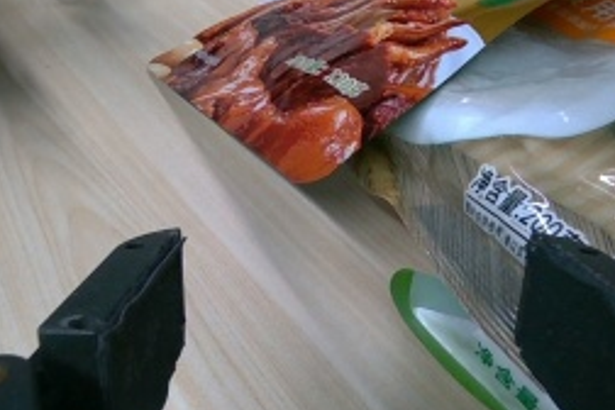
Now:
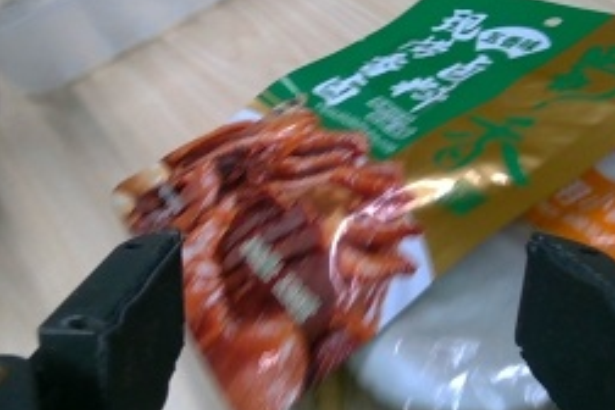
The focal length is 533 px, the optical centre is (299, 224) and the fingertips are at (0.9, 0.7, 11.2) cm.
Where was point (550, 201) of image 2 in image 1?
[589, 20]
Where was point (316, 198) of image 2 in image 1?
[358, 21]
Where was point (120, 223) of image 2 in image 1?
[157, 84]
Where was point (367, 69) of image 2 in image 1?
out of view
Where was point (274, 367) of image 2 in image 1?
[330, 131]
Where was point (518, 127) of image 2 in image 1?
out of view
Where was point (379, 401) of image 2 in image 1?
[440, 141]
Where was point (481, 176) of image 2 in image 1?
out of view
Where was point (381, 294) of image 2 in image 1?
[433, 65]
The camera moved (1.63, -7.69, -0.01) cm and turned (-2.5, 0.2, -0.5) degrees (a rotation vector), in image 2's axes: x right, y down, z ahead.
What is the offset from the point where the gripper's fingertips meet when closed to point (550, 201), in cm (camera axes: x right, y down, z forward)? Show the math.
Same point in image 1: (589, 20)
Lens distortion: small
Corrected for the turn = (589, 20) rotated by (2.5, -0.2, 0.5) degrees = (594, -4)
Disparity in y = -4 - 201 = -205 px
Pixels from centre = -4 - 224 = -228 px
Depth = (focal length * move down - pixels from centre * move ahead) / disparity = (533 * (-7.69) - (-228) * (-0.01)) / (-205) = (-4098.77 - 2.28) / (-205) = -4101.05 / (-205) = 20.0 cm
Right of the camera = (x - centre x) * depth / focal length = (550 - 299) * 20.0 / 533 = 9.4 cm
Down from the camera = (y - centre y) * depth / focal length = (201 - 224) * 20.0 / 533 = -0.9 cm
From the fingertips = (right, down, depth) - fingertips = (9.4, -0.9, 20.0) - (0.9, 0.7, 11.2) = (8.5, -1.6, 8.8) cm
Between the fingers? no
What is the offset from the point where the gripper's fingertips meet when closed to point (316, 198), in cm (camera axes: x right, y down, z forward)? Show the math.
Same point in image 1: (358, 21)
Lens distortion: small
Corrected for the turn = (358, 21) rotated by (2.5, -0.2, 0.5) degrees = (359, -5)
Disparity in y = -5 - 198 = -203 px
Pixels from centre = -5 - 224 = -229 px
Depth = (focal length * move down - pixels from centre * move ahead) / disparity = (533 * (-7.69) - (-229) * (-0.01)) / (-203) = (-4098.77 - 2.29) / (-203) = -4101.06 / (-203) = 20.2 cm
Right of the camera = (x - centre x) * depth / focal length = (316 - 299) * 20.2 / 533 = 0.6 cm
Down from the camera = (y - centre y) * depth / focal length = (198 - 224) * 20.2 / 533 = -1.0 cm
From the fingertips = (right, down, depth) - fingertips = (0.6, -1.0, 20.2) - (0.9, 0.7, 11.2) = (-0.3, -1.7, 9.0) cm
Between the fingers? no
